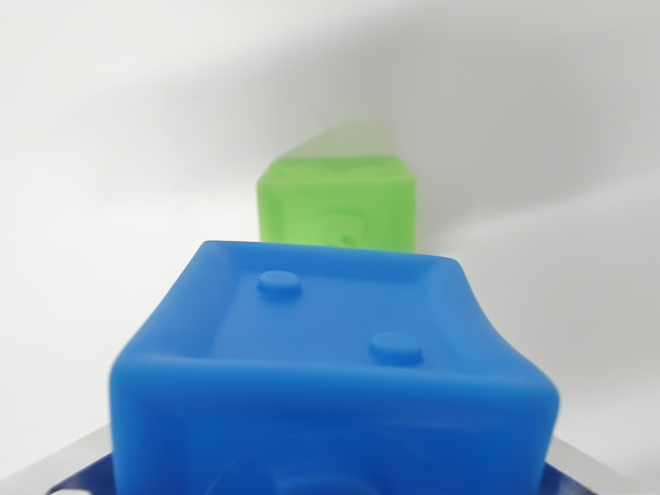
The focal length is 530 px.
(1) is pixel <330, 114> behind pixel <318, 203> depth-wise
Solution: Yes
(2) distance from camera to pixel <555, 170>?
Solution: Approx. 23.1 cm
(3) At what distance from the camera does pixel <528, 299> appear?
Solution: Approx. 24.8 cm
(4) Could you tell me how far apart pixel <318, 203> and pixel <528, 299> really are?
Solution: Approx. 12.1 cm
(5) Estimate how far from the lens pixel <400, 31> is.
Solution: Approx. 21.7 cm
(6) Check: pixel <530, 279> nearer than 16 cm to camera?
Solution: No
